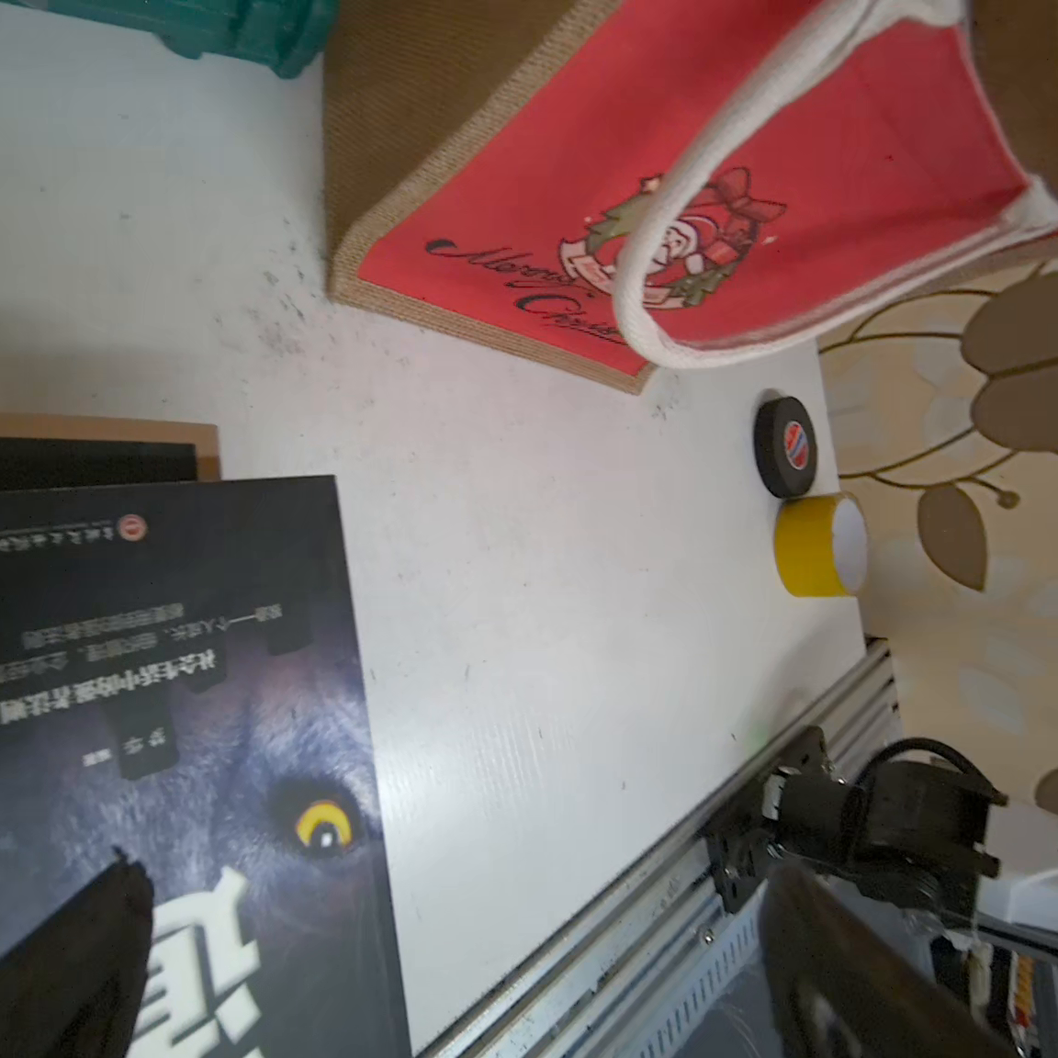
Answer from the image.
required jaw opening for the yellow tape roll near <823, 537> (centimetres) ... 8.5
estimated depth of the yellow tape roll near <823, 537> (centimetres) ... 53.7
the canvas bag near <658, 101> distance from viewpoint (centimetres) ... 20.7
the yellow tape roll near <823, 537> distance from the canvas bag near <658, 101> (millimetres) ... 436
